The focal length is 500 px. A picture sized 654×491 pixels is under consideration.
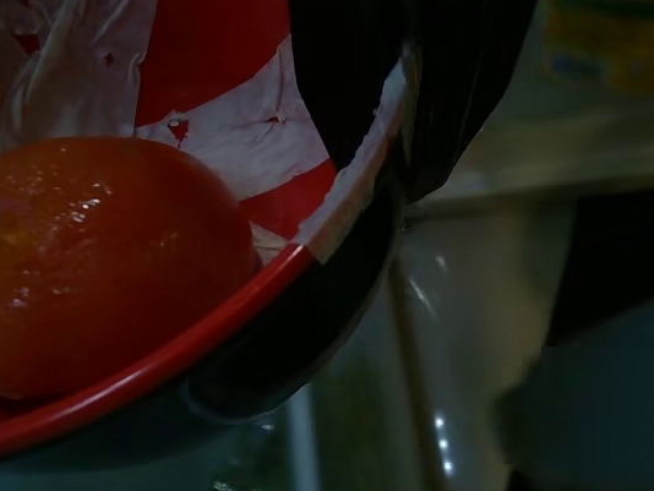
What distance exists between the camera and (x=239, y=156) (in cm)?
13.2

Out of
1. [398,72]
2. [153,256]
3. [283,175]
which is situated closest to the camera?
[398,72]

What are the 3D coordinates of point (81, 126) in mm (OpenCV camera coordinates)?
(-68, -33, 139)

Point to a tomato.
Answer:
(90, 261)

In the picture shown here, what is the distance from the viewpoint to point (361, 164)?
0.060 metres

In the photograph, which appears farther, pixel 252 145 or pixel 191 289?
pixel 252 145

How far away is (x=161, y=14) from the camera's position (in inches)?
5.18

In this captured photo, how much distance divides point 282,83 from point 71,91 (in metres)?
0.058

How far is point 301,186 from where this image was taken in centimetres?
12.0

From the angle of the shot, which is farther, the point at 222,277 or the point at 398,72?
the point at 222,277

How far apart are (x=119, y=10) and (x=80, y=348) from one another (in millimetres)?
91

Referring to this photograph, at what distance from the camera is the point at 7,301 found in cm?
8.8

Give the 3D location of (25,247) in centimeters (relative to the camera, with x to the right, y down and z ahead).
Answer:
(-5.3, 0.0, 8.8)

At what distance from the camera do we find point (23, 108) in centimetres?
13.2

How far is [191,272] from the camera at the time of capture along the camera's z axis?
0.307 feet

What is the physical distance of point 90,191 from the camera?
0.092m

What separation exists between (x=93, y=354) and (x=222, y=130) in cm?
7.2
